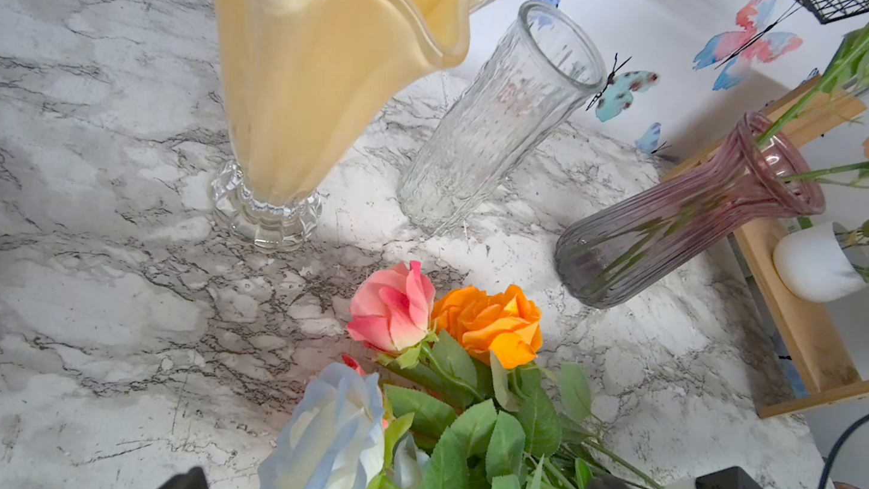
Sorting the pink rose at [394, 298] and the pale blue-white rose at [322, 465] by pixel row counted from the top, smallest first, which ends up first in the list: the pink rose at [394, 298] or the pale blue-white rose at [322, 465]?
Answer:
The pink rose
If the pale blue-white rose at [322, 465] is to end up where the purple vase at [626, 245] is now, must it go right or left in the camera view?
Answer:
Right
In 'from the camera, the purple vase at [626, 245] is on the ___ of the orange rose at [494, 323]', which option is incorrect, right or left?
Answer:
Left
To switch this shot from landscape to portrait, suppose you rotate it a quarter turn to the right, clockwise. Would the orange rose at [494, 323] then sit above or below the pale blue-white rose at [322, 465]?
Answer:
Below
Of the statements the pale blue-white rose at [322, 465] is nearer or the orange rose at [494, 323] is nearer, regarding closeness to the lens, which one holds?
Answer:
The pale blue-white rose is nearer
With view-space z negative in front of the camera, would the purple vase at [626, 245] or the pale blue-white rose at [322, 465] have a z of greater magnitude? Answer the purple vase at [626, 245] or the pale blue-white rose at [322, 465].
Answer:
The purple vase
